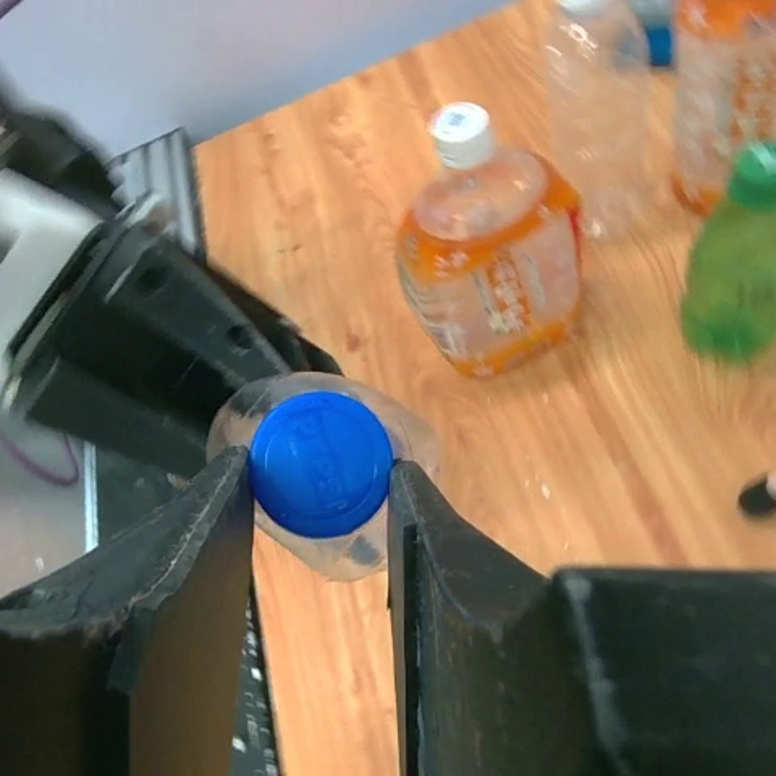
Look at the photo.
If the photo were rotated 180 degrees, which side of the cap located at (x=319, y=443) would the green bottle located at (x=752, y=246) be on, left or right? Left
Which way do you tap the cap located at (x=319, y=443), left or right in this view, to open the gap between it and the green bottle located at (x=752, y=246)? Left
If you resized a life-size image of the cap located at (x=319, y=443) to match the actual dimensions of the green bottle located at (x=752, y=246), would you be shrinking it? No
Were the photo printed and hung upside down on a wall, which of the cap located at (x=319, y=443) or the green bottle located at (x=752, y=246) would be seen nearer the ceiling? The cap
